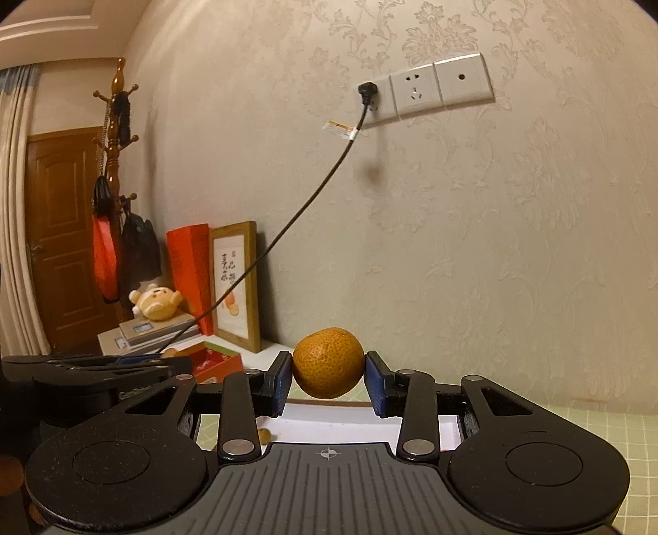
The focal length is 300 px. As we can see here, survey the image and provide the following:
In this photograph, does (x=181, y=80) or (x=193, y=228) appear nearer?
(x=193, y=228)

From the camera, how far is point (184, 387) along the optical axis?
0.271ft

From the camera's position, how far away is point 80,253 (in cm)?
209.8

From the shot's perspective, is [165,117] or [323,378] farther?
[165,117]

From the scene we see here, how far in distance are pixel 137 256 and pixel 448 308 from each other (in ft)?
4.140

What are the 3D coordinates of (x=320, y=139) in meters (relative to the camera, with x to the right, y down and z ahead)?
(-0.019, -0.301, 0.594)

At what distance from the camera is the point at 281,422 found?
478 mm

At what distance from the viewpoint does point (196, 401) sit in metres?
0.085

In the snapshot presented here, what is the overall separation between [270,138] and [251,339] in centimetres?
51.8

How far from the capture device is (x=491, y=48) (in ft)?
1.071

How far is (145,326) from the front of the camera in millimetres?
896

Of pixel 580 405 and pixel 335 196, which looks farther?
pixel 335 196

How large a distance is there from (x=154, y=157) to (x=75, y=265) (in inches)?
66.18

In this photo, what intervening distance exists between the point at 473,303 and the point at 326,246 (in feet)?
1.073

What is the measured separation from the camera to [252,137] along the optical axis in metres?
0.733

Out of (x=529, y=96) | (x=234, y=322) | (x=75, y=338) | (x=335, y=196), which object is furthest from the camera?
(x=75, y=338)

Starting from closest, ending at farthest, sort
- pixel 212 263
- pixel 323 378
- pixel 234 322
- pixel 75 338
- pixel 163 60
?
pixel 323 378, pixel 234 322, pixel 212 263, pixel 163 60, pixel 75 338

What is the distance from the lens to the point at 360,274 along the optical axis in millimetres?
614

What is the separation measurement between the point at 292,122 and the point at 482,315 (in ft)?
1.848

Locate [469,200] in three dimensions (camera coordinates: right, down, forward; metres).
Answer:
(0.219, -0.130, 0.438)

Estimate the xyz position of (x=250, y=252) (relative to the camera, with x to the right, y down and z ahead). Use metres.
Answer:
(-0.201, -0.078, 0.758)

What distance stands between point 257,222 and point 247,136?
240mm

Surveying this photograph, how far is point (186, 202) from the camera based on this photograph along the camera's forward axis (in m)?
1.073
